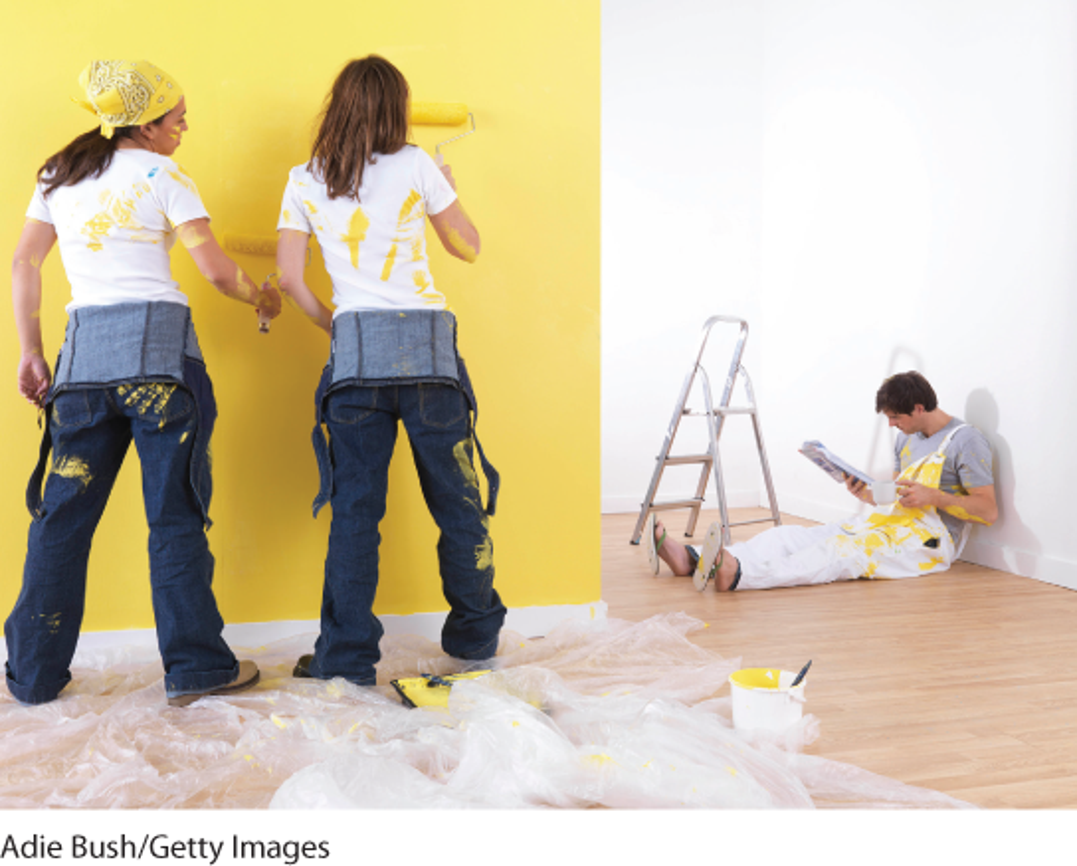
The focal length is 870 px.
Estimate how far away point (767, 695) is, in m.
1.64
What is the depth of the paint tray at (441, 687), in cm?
179.2
